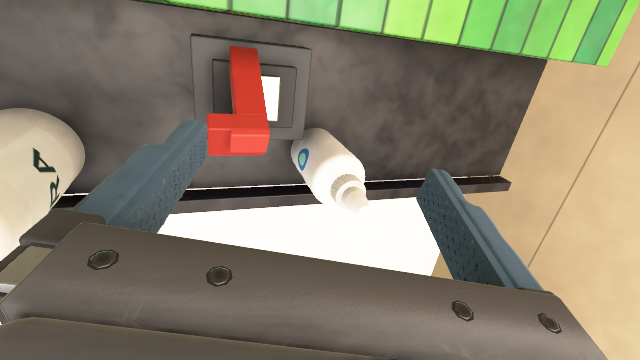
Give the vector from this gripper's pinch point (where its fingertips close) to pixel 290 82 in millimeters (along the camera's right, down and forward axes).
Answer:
(-33, -101, 188)

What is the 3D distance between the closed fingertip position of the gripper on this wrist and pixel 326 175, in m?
0.184

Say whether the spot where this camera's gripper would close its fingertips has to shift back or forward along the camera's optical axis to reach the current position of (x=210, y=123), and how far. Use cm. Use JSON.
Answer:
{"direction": "forward", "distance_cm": 10.1}

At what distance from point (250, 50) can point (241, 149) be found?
0.361 feet

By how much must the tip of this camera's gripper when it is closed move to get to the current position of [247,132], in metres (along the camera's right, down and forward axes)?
(-0.062, -0.032, 0.107)

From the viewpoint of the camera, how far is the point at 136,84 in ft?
1.108

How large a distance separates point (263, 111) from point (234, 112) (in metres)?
0.027

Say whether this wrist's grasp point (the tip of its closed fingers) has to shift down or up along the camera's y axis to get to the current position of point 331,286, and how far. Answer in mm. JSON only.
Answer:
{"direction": "down", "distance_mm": 30}

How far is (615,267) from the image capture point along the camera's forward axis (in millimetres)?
1081

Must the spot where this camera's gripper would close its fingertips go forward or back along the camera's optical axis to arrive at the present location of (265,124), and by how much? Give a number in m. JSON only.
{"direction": "forward", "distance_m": 0.117}

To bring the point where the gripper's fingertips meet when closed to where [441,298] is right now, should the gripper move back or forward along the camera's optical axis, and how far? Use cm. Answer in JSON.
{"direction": "back", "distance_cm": 8.7}

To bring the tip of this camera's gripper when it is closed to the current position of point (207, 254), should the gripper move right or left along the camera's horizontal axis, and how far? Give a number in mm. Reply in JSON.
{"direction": "left", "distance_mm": 23}

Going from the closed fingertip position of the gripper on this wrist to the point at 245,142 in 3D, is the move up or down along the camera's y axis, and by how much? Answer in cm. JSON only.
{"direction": "up", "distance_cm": 2.5}

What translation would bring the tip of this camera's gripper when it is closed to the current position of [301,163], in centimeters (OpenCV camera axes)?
(-2.3, -1.2, 23.0)

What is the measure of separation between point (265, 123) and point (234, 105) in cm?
3.4

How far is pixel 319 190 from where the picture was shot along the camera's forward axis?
0.345m

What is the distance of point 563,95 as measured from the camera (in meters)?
1.217

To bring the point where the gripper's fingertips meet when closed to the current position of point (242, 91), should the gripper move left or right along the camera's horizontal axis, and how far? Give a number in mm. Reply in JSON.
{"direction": "left", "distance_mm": 72}

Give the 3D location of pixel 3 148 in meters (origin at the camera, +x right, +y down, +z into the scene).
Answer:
(-0.253, -0.025, 0.241)

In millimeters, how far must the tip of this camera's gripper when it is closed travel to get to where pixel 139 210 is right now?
85
